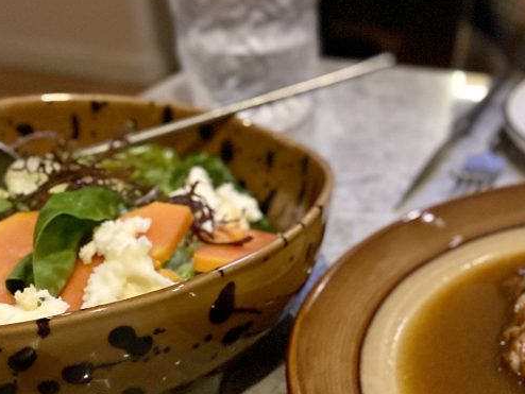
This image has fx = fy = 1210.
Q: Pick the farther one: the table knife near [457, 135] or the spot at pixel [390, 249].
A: the table knife near [457, 135]
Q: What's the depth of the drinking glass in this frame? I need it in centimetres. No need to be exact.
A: 60cm
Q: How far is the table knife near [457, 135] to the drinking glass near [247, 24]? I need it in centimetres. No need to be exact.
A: 12cm
